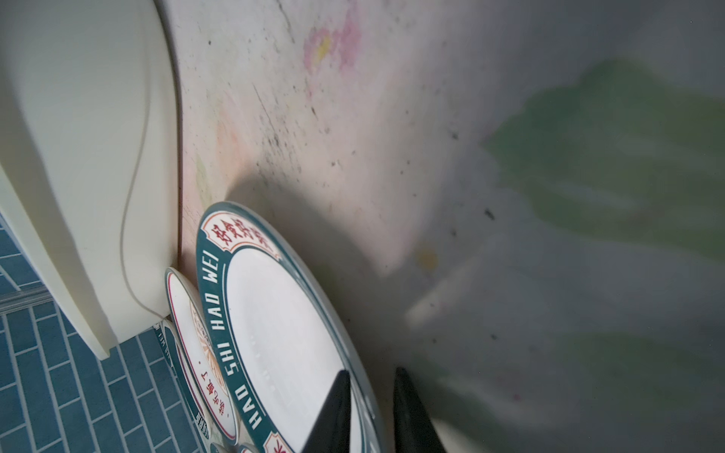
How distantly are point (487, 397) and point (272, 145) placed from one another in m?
0.12

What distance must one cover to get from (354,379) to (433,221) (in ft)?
0.17

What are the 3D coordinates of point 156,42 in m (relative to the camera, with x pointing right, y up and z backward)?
(-0.126, 0.108, -0.153)

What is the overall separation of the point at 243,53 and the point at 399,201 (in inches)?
3.93

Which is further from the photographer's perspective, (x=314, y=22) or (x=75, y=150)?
(x=75, y=150)

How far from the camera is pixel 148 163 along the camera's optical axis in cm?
18.7

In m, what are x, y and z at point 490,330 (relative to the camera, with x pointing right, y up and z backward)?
(0.032, -0.024, -0.068)

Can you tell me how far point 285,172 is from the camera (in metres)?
0.11

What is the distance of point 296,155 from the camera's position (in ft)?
0.35

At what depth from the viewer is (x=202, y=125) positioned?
163 mm

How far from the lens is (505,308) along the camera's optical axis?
6.4 centimetres

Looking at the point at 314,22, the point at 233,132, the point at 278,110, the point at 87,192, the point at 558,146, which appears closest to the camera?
the point at 558,146

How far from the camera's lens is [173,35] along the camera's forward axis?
15.8 centimetres

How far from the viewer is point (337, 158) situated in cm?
9.1

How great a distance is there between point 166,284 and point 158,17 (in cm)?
25.5

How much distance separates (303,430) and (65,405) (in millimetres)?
845

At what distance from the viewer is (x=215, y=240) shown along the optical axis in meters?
0.15

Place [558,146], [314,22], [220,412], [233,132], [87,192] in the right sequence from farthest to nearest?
[220,412], [87,192], [233,132], [314,22], [558,146]

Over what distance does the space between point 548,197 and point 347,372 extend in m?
0.08

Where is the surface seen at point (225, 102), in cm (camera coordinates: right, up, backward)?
(-7.5, 6.6, -13.5)

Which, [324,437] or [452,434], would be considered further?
[452,434]

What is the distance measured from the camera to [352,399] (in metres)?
0.09

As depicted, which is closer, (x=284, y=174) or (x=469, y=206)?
(x=469, y=206)

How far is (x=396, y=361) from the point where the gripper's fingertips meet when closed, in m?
0.01

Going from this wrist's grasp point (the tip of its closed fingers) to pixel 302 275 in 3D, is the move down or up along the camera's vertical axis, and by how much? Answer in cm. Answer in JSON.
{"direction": "up", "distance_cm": 3.7}

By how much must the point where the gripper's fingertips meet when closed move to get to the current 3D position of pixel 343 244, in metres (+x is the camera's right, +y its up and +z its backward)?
(-0.008, 0.047, -0.004)

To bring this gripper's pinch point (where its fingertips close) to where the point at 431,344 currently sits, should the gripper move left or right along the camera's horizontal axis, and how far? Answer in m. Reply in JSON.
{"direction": "right", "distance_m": 0.021}
